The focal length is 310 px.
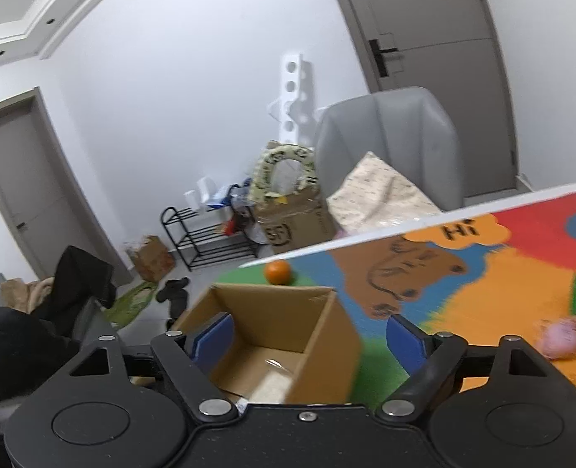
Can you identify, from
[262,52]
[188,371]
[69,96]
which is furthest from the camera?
[69,96]

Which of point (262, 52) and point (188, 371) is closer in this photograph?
point (188, 371)

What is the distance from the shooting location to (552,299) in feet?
0.811

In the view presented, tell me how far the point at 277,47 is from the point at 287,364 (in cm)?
179.3

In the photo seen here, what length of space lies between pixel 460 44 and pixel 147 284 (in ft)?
9.419

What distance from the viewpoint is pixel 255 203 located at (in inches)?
69.22

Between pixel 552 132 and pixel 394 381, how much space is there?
154.7 cm

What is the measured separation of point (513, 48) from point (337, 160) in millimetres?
1306

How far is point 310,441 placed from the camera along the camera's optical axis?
47 mm

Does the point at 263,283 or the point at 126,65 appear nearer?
the point at 263,283

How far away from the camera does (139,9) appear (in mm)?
1571

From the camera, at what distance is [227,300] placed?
339 mm

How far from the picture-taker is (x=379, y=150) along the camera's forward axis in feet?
3.205

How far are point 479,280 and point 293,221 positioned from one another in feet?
4.886

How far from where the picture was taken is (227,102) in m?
1.839

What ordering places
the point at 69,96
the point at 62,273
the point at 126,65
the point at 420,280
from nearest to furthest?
the point at 420,280
the point at 62,273
the point at 126,65
the point at 69,96

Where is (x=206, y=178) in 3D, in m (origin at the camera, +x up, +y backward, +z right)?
(0.382, -2.096, -0.562)

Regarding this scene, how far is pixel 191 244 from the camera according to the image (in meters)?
2.429

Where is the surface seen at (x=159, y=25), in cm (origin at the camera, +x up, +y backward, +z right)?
(139.6, -162.4, -88.3)

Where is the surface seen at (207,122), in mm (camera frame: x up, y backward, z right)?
(735, -1923, -533)

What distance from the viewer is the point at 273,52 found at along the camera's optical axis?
163.1 centimetres

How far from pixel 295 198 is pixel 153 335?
1.228 metres

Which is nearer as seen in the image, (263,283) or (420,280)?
(420,280)
